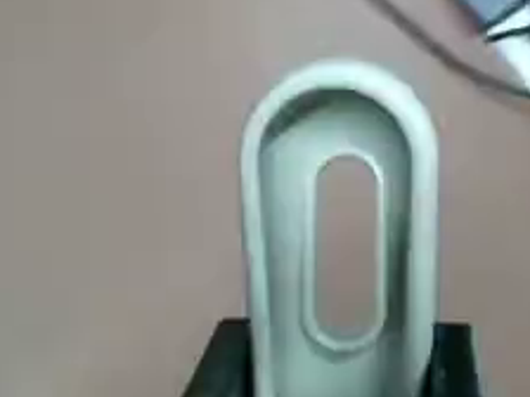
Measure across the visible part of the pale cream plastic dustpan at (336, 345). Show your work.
True size ≈ 2.7 cm
Edges: (254, 345), (429, 345)
Apparent size = 429 - 254 = 175 px
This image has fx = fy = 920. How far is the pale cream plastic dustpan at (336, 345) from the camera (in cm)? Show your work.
Distance = focal length × true size / apparent size = 920 × 2.7 / 175 = 14.2 cm
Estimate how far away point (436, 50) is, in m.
0.609
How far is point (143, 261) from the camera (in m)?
0.464
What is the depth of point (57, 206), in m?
0.453
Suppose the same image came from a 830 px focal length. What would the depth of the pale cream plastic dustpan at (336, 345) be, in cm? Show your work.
Distance = focal length × true size / apparent size = 830 × 2.7 / 175 = 12.8 cm
